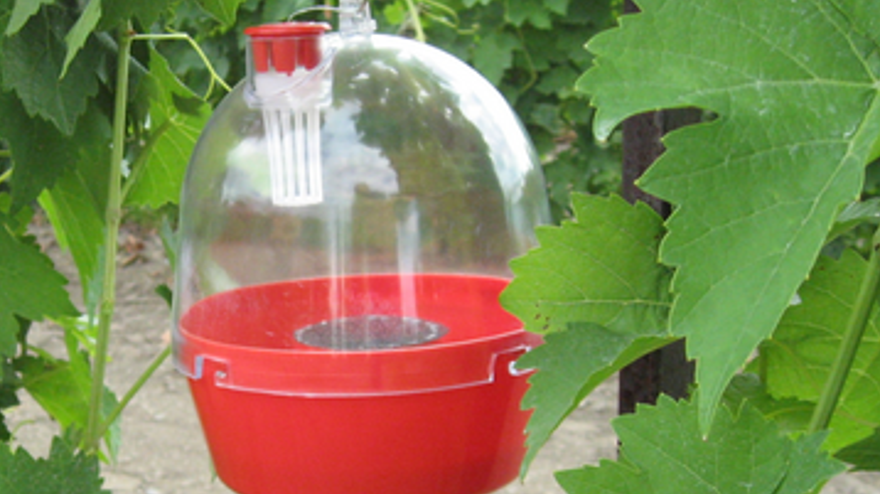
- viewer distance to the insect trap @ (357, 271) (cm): 100.3
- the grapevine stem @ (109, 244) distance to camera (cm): 90.6
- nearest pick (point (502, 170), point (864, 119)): point (864, 119)
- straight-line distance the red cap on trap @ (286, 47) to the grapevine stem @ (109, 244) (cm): 12.1
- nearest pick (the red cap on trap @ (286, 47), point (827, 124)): point (827, 124)
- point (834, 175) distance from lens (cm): 57.7
